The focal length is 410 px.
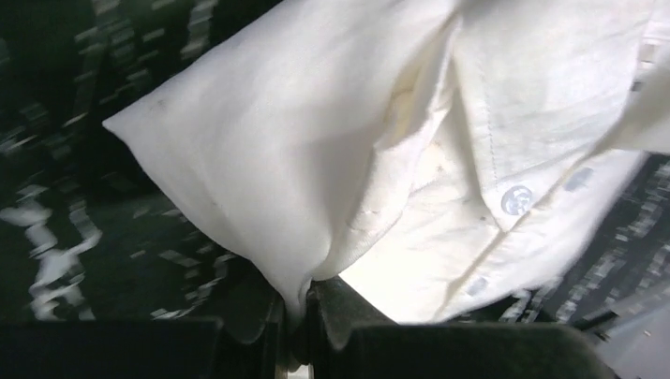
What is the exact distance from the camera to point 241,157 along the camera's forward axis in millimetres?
120

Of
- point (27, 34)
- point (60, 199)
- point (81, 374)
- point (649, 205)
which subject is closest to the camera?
point (81, 374)

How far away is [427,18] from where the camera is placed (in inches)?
5.33

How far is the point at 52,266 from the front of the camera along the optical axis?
0.15 metres

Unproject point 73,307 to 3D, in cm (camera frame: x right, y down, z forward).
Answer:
(-11.3, 5.1, 16.4)

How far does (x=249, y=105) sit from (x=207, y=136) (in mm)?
15

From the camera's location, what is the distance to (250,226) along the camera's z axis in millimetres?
131

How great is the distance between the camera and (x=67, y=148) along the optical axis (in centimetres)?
13.1

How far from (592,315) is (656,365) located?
1.021 ft

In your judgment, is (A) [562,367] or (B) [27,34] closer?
(A) [562,367]

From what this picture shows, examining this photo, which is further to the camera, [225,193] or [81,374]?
[225,193]

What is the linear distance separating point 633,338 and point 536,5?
2.453 ft

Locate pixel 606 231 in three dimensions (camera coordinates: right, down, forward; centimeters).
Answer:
(25.0, 3.9, 39.0)

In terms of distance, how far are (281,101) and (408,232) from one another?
0.09 metres

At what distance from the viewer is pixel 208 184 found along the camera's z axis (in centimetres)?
11.9

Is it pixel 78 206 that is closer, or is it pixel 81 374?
pixel 81 374

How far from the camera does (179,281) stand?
0.18m

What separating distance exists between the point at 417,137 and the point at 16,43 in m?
0.13

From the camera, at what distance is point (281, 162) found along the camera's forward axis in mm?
128

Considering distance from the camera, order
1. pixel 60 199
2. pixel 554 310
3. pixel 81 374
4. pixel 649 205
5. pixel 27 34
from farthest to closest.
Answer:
pixel 554 310
pixel 649 205
pixel 60 199
pixel 27 34
pixel 81 374

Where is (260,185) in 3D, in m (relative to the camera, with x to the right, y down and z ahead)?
(-0.024, -0.001, 0.127)

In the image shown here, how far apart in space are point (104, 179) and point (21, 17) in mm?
57

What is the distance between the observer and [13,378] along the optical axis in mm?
28
